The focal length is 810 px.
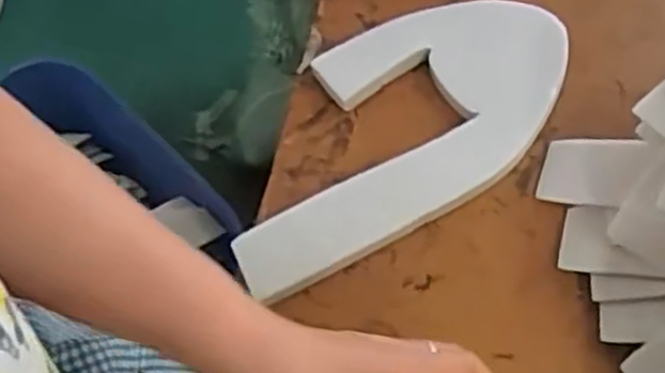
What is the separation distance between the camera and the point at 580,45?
2.263 ft

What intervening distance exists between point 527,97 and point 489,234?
0.390ft

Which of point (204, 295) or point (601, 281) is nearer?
point (204, 295)

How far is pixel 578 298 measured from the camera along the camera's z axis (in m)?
0.604

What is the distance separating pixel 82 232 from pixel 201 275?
60 millimetres

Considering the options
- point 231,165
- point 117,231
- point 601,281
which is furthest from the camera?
point 231,165

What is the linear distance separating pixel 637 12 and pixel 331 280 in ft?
1.160

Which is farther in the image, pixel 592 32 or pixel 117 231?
pixel 592 32

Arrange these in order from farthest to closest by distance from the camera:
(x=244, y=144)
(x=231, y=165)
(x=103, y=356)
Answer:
1. (x=231, y=165)
2. (x=244, y=144)
3. (x=103, y=356)

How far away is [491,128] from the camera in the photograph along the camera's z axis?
656 millimetres

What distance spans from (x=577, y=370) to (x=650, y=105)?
0.647 ft

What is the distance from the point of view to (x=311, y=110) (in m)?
0.702

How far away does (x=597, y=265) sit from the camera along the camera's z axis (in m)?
0.597

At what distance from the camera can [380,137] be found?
68.3 cm

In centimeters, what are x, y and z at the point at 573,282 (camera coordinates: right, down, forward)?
(18.3, 7.3, 60.9)

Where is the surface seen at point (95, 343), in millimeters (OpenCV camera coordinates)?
(-129, 86, 466)

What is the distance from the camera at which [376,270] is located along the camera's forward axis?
64.1 centimetres

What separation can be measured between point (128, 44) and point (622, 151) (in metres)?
1.185

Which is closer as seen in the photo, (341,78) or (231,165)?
(341,78)

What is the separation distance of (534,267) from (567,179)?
0.076 m

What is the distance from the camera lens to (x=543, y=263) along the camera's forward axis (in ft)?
2.049

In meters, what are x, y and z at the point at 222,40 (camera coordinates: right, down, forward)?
(-0.211, -0.285, 1.586)

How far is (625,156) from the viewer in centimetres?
62.0
